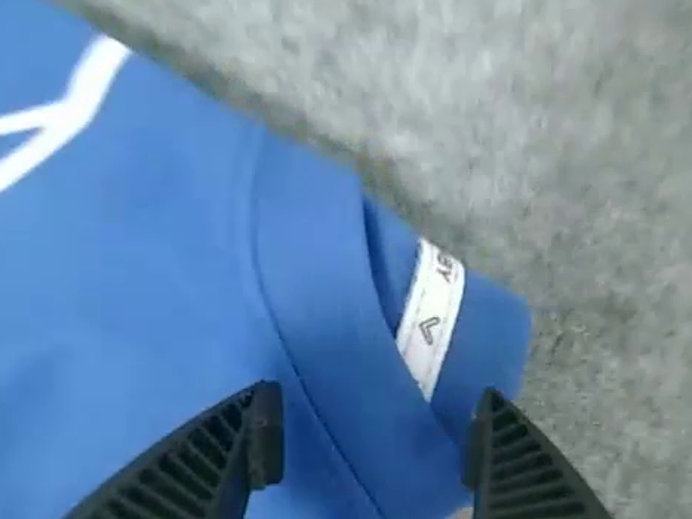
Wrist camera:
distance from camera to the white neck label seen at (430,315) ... 5.4 inches.
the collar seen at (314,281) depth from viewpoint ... 5.3 inches.
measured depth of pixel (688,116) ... 6.4 inches.
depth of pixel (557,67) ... 6.2 inches.
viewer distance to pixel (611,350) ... 6.3 inches.
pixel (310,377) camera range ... 5.3 inches.
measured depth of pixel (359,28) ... 6.0 inches.
